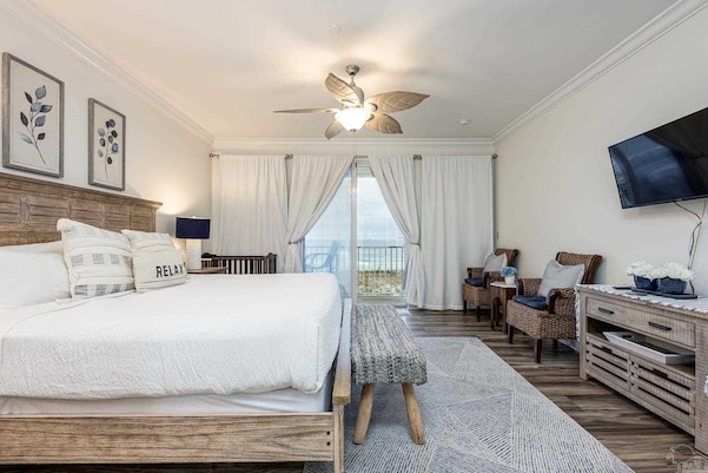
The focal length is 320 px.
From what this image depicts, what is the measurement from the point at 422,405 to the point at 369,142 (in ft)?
12.9

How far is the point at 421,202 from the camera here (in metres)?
5.17

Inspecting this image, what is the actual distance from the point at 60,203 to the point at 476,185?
5.01 m

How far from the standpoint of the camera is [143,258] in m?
2.29

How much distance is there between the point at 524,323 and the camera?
3.08 m

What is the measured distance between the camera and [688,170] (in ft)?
6.63

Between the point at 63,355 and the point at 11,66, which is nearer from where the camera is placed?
the point at 63,355

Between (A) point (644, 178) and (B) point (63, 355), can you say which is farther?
(A) point (644, 178)

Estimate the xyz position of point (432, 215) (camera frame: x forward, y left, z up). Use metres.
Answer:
(5.13, -1.27, 0.34)

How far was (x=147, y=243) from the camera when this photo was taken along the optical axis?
252 cm

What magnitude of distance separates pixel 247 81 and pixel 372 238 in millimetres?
2966

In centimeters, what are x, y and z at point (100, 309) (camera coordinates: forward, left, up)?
(165, 129, -37)

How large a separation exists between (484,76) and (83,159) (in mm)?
3693

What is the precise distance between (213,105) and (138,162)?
1.08 meters

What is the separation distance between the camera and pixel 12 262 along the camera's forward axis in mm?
1713

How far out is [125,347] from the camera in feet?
4.49

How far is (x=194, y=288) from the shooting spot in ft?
7.78

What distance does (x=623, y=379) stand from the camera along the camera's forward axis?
2.22 meters

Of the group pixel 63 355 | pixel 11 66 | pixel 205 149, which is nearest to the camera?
pixel 63 355

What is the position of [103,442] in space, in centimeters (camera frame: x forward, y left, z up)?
(143, 111, -91)

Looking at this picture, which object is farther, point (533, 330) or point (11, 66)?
point (533, 330)

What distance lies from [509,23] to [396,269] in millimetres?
4317

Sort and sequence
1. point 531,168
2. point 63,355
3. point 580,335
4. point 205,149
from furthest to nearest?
point 205,149, point 531,168, point 580,335, point 63,355
